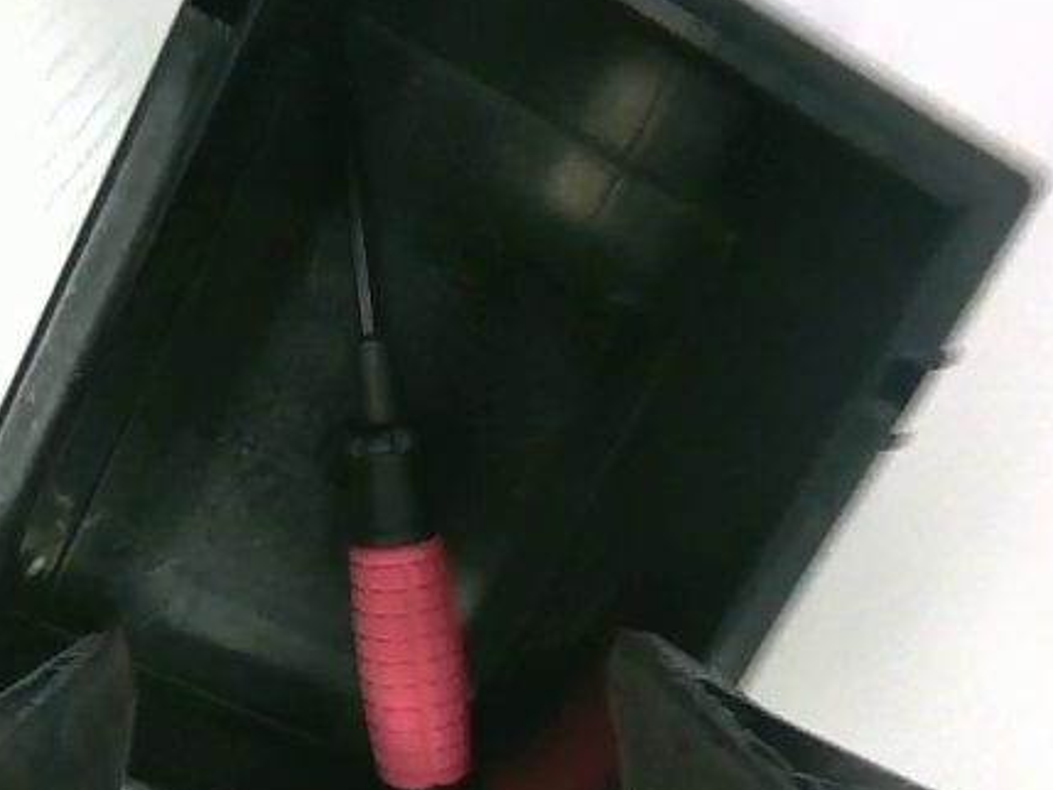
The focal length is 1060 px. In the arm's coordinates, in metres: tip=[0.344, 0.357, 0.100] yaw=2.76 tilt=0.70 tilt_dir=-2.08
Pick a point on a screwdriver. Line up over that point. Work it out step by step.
Screwdriver: at (406, 624)
Spot straight below the gripper: (332, 534)
Error right in the image: about 0.013 m
Error up in the image: about -0.013 m
Image right, in the arm's axes = (cos(yaw), sin(yaw)) = (cos(2.76), sin(2.76)) = (-0.928, 0.372)
Image up, in the arm's axes = (-sin(yaw), cos(yaw)) = (-0.372, -0.928)
Move = error right * image right + error up * image up = 0.013 * (-0.928, 0.372) + (-0.013) * (-0.372, -0.928) = (-0.007, 0.017) m
Target = tip + move = (0.344, 0.357) + (-0.007, 0.017) = (0.337, 0.374) m
Length of the move = sqrt((-0.007)^2 + 0.017^2) = 0.018 m
Already lined up (within 0.02 m)? 0.018 < 0.02, so yes
